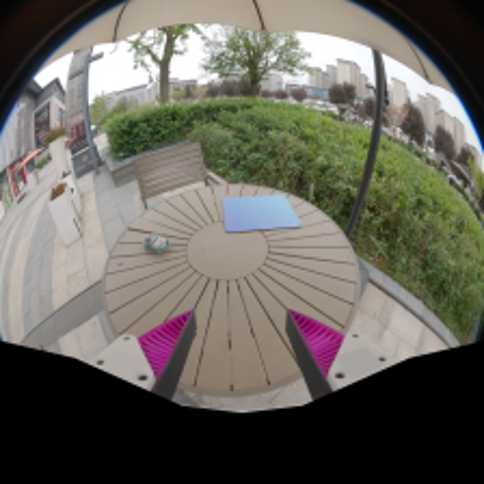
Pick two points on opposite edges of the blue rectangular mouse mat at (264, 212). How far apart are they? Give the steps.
Physical span: about 25.9 cm
Edges: (223, 215), (292, 210)
Span in the image = sqrt((292 - 223)^2 + (215 - 210)^2) = 69 px
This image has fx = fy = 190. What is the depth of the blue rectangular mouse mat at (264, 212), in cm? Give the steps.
Depth = focal length * physical span / span in the image = 190 * 25.9 / 69 = 71.3 cm
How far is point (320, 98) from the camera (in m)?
3.909
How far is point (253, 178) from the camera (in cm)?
236.7
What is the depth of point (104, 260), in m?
1.480
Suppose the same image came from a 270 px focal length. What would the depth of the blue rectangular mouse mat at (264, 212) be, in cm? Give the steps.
Depth = focal length * physical span / span in the image = 270 * 25.9 / 69 = 101.3 cm
